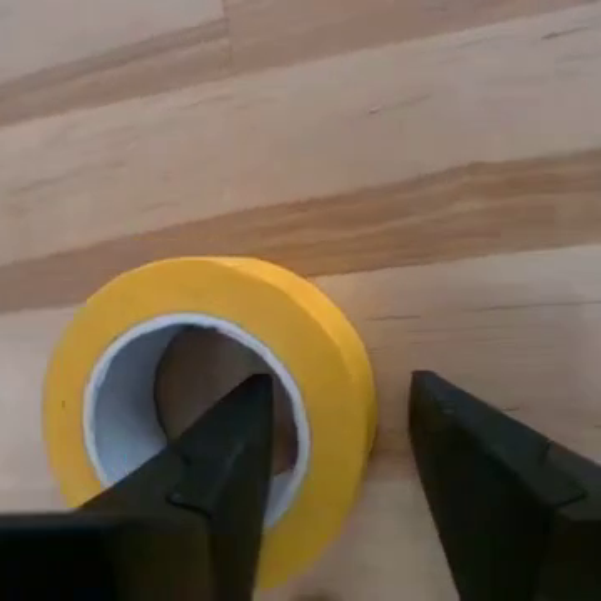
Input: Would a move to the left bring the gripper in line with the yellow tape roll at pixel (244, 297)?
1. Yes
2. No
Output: 1. Yes
